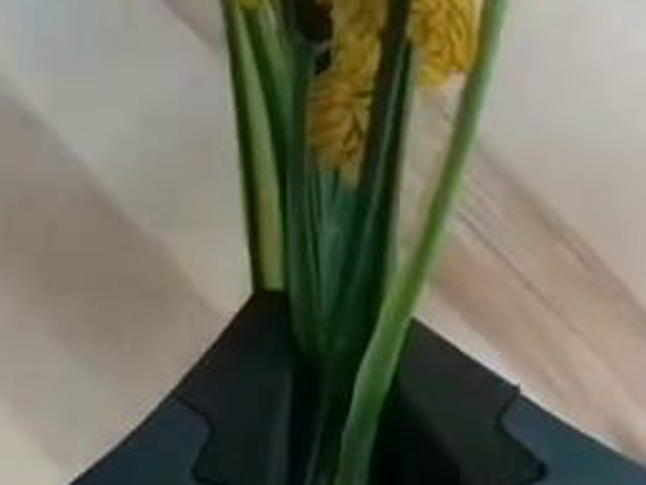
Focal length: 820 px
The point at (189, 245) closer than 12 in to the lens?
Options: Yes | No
Yes
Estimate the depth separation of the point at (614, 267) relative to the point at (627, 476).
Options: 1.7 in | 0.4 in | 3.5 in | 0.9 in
3.5 in
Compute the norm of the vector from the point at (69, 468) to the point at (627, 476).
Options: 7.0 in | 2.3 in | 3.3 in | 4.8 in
4.8 in
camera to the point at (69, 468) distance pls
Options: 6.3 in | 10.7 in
6.3 in
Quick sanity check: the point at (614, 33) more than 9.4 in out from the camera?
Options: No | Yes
No
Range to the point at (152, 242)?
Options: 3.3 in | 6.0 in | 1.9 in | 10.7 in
6.0 in
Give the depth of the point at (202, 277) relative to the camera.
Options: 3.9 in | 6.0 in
6.0 in
